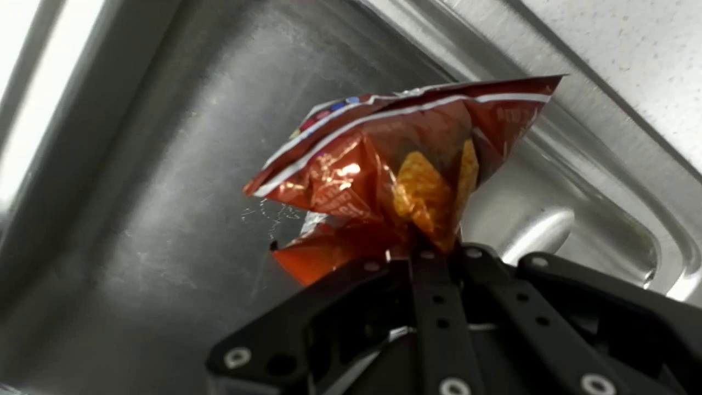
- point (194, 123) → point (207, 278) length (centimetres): 16.6
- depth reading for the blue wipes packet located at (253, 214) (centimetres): Not in frame.
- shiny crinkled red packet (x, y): (384, 158)
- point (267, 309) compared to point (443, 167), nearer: point (443, 167)
